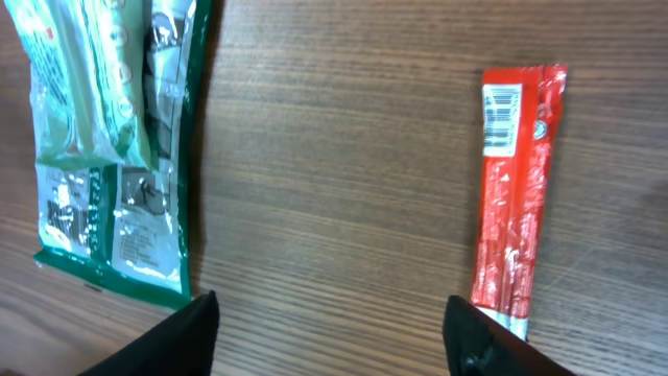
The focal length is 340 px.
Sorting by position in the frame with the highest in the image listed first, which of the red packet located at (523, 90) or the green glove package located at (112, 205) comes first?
the red packet
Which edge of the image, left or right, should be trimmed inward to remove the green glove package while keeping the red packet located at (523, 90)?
left
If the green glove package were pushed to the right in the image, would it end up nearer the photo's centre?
yes
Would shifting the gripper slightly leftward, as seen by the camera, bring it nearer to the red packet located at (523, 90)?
no
